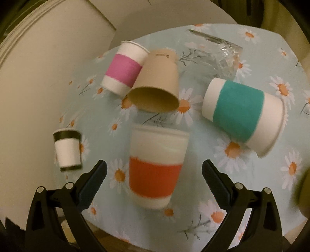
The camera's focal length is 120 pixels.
the red-sleeved cup at (155, 171) or the black-banded white cup at (68, 149) nearer to camera -> The red-sleeved cup.
How much jaw opening does the red-sleeved cup at (155, 171) require? Measure in mm. A rough figure will do. -> About 55 mm.
How far into the scene is the teal cup at (240, 114), counting from the camera? Measure in mm. A rough figure will do. -> About 90 mm.
